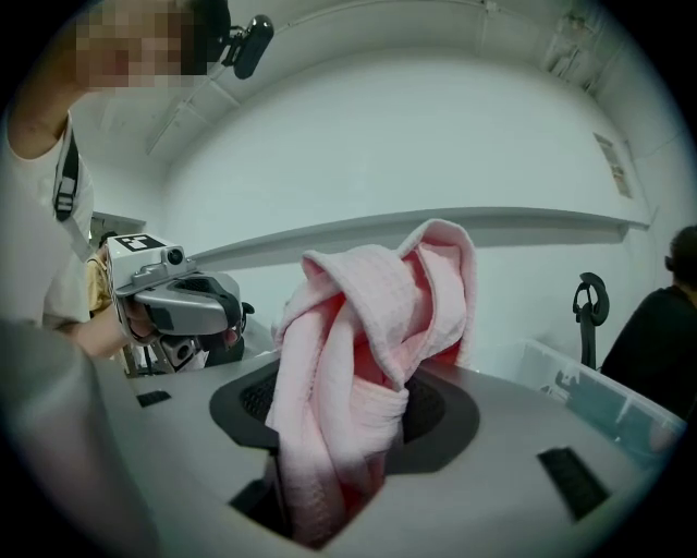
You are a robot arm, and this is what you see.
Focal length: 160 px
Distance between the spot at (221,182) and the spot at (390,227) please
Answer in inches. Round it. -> about 52 in
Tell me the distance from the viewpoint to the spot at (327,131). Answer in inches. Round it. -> about 31 in
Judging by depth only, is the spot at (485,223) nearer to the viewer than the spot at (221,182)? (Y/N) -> Y
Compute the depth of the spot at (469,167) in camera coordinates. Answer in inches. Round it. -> about 22 in
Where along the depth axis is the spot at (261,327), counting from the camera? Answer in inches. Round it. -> about 41 in
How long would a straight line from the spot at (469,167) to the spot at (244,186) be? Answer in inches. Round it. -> about 52 in
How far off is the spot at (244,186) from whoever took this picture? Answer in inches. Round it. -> about 37 in
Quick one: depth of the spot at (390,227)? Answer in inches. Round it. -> about 33 in
